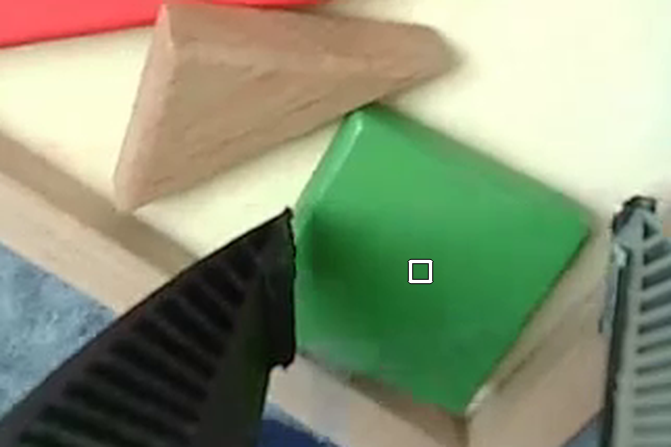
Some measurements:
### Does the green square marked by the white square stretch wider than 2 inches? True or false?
False

